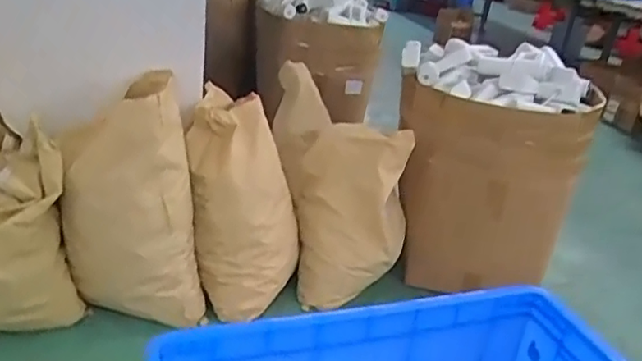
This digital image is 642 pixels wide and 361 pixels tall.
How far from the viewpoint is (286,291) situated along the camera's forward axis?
75.68 inches

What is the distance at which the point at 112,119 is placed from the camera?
1491 millimetres

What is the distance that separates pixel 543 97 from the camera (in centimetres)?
157.4

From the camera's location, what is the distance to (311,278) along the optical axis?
180.2 cm

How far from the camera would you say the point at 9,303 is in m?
1.516

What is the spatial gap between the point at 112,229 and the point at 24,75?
48.8 cm

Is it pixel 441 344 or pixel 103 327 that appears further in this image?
pixel 103 327

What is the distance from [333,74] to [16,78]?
4.043ft

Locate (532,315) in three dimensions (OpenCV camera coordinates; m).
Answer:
(0.280, 0.179, 0.813)

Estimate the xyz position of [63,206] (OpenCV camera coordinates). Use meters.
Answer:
(-0.679, 0.068, 1.618)

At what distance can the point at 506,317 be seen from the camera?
0.804 m

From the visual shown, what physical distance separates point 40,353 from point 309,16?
182.2cm

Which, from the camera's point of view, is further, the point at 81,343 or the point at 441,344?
the point at 81,343

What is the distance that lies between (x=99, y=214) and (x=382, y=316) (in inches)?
40.28

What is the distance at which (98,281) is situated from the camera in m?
1.634

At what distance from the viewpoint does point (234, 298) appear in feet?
5.700

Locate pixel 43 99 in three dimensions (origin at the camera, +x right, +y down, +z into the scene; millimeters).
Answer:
(-764, -222, 1686)

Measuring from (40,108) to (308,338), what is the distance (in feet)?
4.303

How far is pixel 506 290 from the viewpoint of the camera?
0.798 meters

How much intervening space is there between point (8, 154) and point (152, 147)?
35.7 centimetres

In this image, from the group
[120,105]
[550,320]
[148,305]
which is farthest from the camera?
[148,305]

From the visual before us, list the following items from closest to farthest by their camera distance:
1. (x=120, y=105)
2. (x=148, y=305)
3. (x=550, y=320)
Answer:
(x=550, y=320) → (x=120, y=105) → (x=148, y=305)

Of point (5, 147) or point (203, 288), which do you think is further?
point (203, 288)
